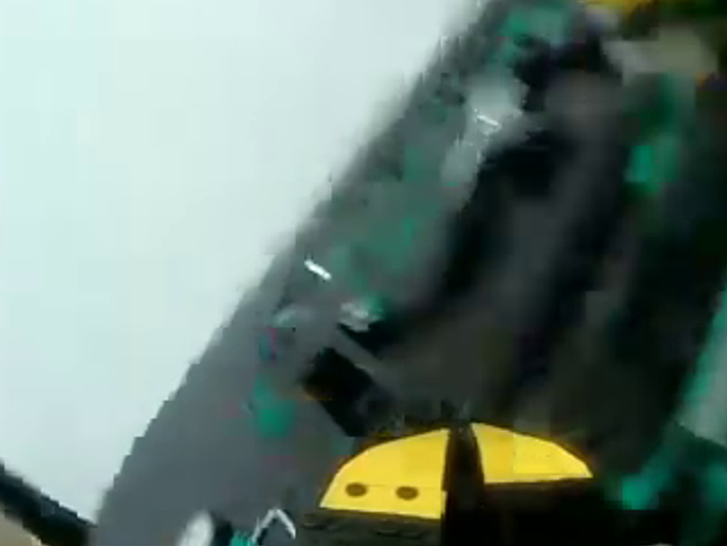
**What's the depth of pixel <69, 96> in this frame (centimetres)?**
52.2

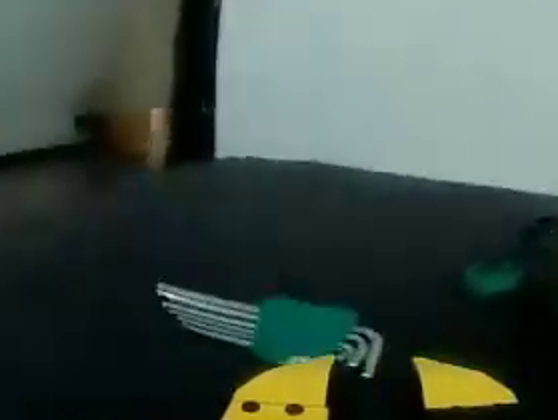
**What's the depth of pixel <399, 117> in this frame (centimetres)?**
57.6

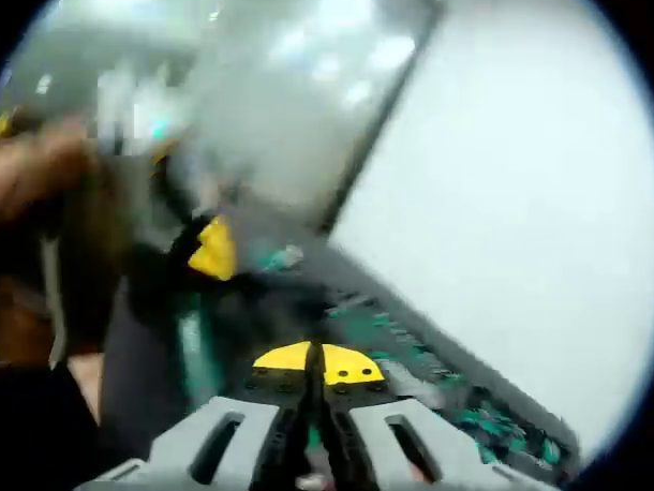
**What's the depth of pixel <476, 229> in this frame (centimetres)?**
52.8

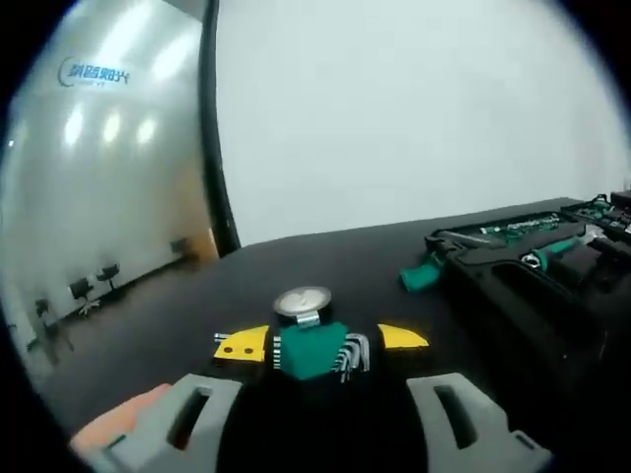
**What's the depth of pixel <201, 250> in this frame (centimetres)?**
53.2

